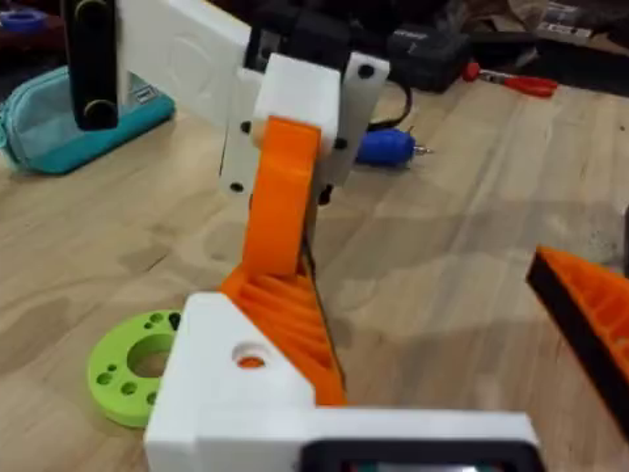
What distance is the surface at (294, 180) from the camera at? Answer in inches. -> 6.2
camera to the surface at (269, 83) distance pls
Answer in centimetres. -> 18.9
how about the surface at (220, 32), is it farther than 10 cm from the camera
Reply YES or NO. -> YES.
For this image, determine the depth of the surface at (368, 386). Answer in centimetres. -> 34.1
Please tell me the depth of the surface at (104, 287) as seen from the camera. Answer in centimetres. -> 40.6
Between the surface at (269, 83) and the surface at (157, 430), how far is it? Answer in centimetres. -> 13.9
